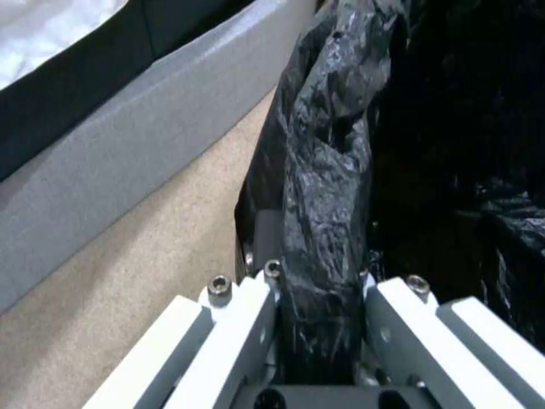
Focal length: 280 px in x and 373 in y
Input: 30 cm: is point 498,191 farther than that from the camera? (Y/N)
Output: N
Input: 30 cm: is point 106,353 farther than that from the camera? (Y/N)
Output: Y
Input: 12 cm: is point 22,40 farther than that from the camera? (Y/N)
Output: Y
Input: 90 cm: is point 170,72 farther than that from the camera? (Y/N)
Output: N
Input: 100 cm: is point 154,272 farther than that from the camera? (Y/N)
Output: N
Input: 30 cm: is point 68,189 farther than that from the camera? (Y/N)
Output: Y
